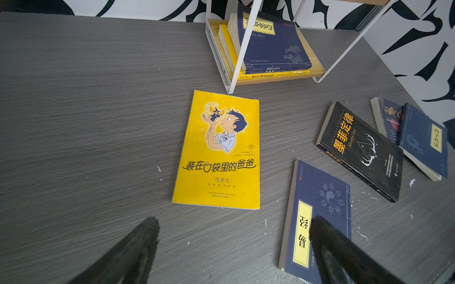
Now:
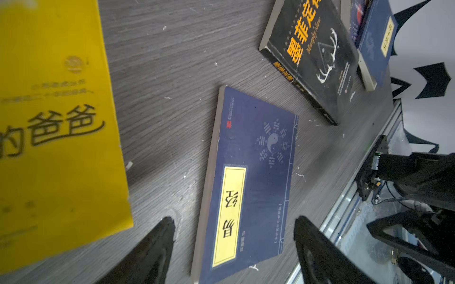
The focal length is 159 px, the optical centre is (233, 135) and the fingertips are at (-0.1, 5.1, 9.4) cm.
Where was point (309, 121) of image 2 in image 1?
[362, 192]
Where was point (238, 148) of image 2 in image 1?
[306, 193]
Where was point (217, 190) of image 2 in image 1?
[295, 212]
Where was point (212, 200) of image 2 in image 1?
[292, 216]
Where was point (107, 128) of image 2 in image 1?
[256, 167]
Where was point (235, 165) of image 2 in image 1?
[305, 202]
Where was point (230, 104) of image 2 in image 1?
[301, 168]
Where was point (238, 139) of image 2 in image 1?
[306, 188]
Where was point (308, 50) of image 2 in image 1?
[349, 145]
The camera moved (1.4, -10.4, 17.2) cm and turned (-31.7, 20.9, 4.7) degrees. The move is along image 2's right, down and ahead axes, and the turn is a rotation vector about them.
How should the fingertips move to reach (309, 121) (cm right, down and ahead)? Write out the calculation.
Match in image 1: (362, 192)
Lens distortion: small, but non-square pixels can throw off triangulation
Estimated depth ~ 26.5 cm
Right of the camera = (x - centre x) * depth / focal length = (309 - 233) * 26.5 / 159 = 12.7 cm
Down from the camera = (y - centre y) * depth / focal length = (121 - 135) * 26.5 / 159 = -2.3 cm
From the fingertips = (right, down, depth) - fingertips = (12.7, -2.3, 26.5) - (-0.1, 5.1, 9.4) = (12.8, -7.4, 17.1) cm
Is that point where the fingertips would close? no
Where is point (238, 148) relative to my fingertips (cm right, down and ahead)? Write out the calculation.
Match in image 1: (306, 193)
Lens distortion: small, but non-square pixels can throw off triangulation
Estimated depth ~ 17.4 cm
Right of the camera = (x - centre x) * depth / focal length = (238 - 233) * 17.4 / 159 = 0.5 cm
Down from the camera = (y - centre y) * depth / focal length = (148 - 135) * 17.4 / 159 = 1.4 cm
From the fingertips = (right, down, depth) - fingertips = (0.5, 1.4, 17.4) - (-0.1, 5.1, 9.4) = (0.6, -3.7, 8.0) cm
Is that point where the fingertips would close? no
